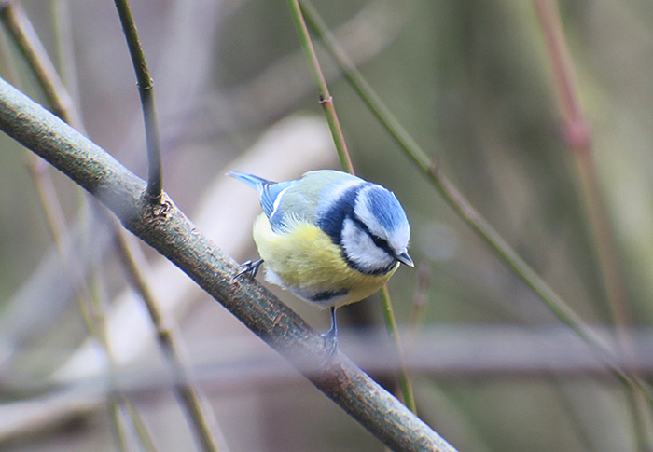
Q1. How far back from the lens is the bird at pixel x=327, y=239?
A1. ~0.27 meters

